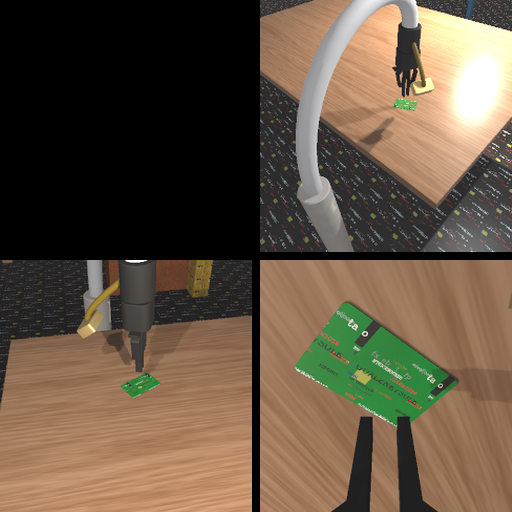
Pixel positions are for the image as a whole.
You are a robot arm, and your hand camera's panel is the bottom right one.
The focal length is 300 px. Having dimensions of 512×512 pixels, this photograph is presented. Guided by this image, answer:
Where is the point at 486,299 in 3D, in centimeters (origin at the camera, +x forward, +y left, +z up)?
(15.1, -5.2, 4.5)

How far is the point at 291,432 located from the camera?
0.21 m

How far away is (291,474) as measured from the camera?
23.9 centimetres

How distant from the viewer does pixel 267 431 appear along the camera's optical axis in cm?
20.7

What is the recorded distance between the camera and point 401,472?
0.368ft

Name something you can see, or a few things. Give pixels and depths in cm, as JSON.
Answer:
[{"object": "card", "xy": [373, 367], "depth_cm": 17.5}]

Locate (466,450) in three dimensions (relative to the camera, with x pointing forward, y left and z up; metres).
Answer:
(0.227, -0.061, -0.049)

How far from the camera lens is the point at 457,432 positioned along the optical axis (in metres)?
0.21

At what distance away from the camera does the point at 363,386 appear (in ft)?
0.60

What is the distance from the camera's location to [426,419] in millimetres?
205

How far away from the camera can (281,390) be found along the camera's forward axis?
0.18 meters
